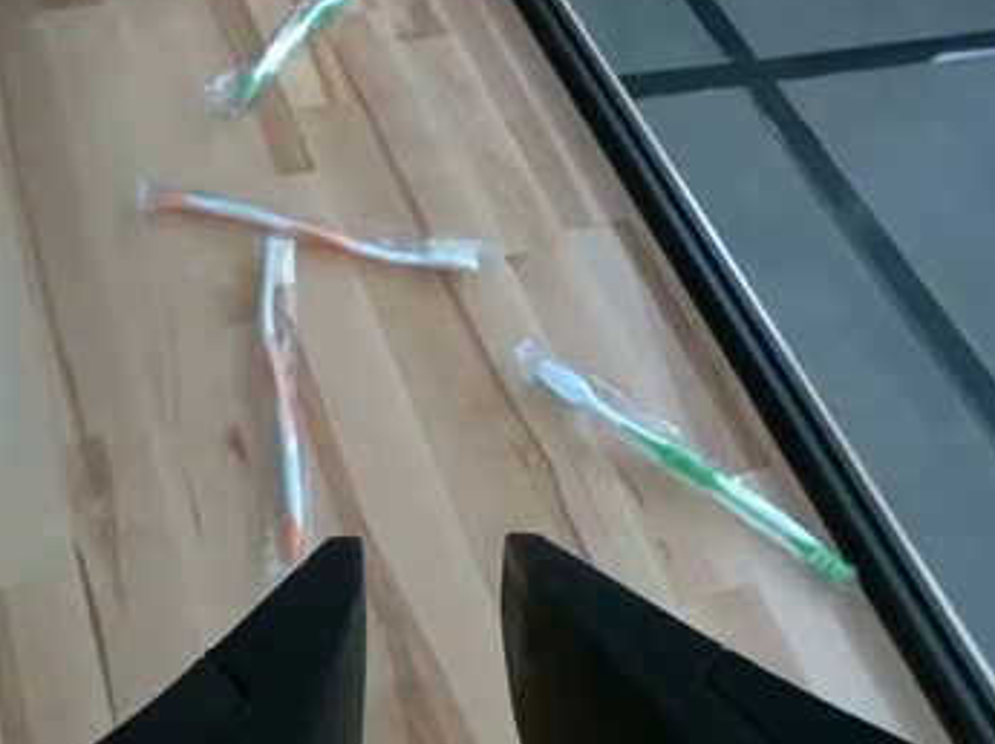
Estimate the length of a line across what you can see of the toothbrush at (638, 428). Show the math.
True size ≈ 20.1 cm
Endpoints: (517, 347), (855, 574)
Size in pixels = √((855 − 517)² + (574 − 347)²) = 407 px
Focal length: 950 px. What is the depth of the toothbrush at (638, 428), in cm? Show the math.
Depth = focal length × true size / size in pixels = 950 × 20.1 / 407 = 46.9 cm
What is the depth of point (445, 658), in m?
0.421
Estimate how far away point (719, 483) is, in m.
0.470
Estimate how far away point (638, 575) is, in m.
0.453
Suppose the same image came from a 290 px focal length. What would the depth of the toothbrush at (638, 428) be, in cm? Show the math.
Depth = focal length × true size / size in pixels = 290 × 20.1 / 407 = 14.3 cm
